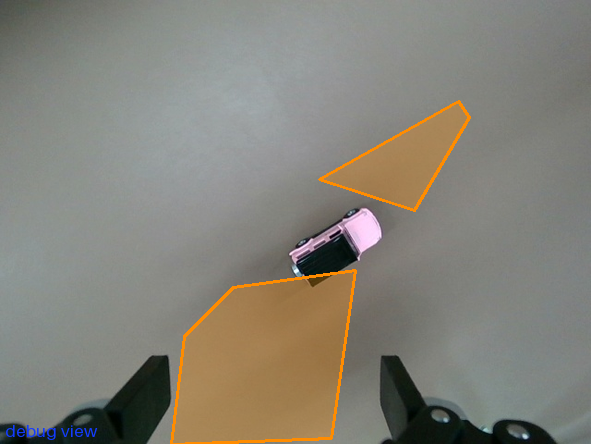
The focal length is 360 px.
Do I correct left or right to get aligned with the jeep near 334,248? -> right
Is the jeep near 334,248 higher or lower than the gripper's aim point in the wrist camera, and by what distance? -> up: 0.008 metres
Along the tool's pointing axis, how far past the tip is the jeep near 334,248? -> approx. 0.297 metres
